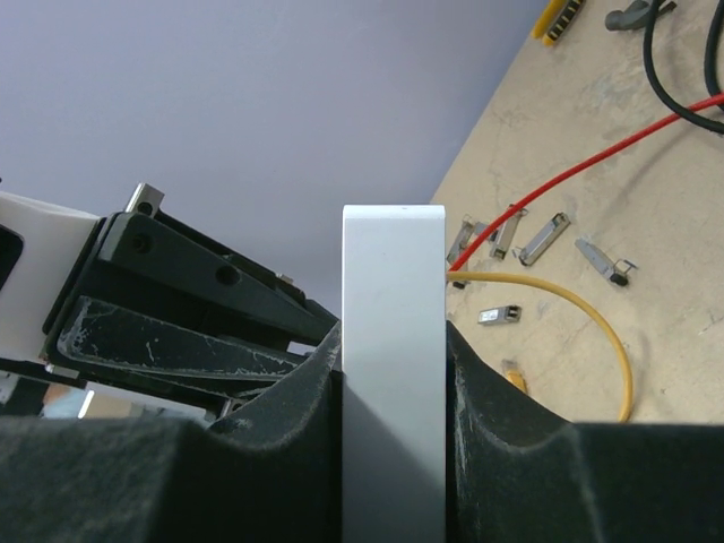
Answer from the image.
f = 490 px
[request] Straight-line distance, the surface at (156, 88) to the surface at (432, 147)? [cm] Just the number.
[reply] 38.0
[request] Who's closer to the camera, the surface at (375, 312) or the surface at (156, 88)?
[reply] surface at (375, 312)
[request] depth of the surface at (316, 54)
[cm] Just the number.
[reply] 65.1
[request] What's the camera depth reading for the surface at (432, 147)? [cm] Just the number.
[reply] 72.5
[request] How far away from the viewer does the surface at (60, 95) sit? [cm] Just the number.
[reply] 65.4
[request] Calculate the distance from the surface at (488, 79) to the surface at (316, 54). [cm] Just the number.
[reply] 23.9
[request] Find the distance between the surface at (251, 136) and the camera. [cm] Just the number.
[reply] 69.9
